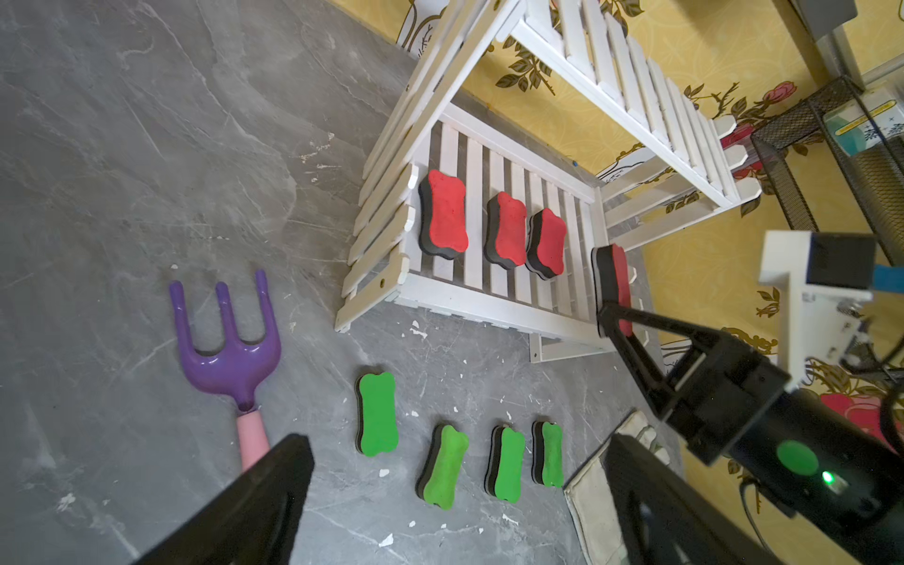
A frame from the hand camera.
In the end effector's own frame, reaching the end green eraser at x=547, y=473 takes a move of 0.120 m right, 0.310 m down and 0.191 m forward.
Relative to the gripper, the purple fork at x=230, y=371 is on the left.
In the gripper's forward direction, the gap from the tips to the purple fork at x=230, y=371 measures 0.144 m.
